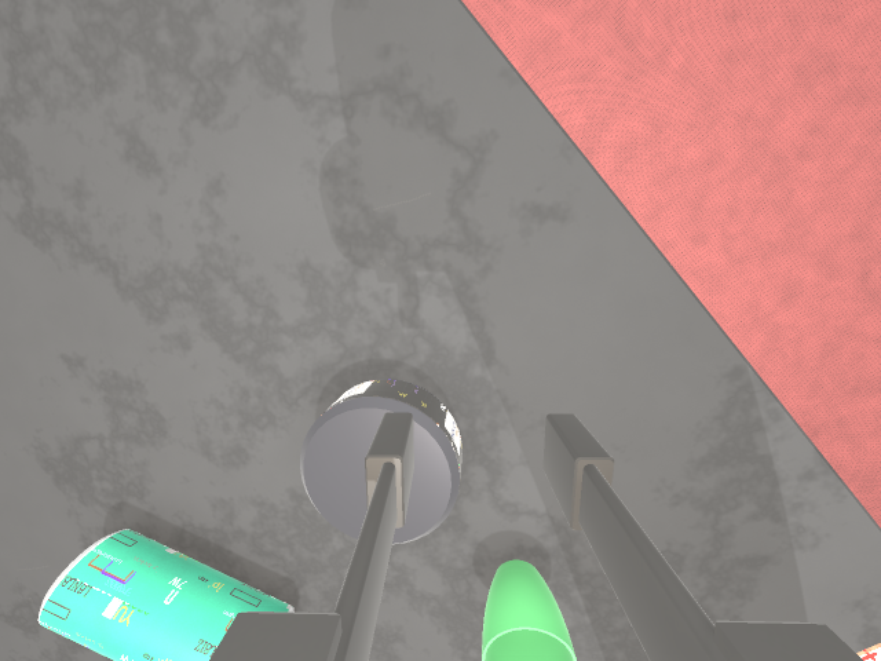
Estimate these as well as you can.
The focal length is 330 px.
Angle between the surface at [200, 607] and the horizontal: 75 deg
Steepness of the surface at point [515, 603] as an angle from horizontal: 85 deg
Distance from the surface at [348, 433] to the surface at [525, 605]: 129 millimetres
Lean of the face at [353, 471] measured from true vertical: 90 deg
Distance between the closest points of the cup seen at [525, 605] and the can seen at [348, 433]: 55 millimetres
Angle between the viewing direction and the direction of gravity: 13 deg
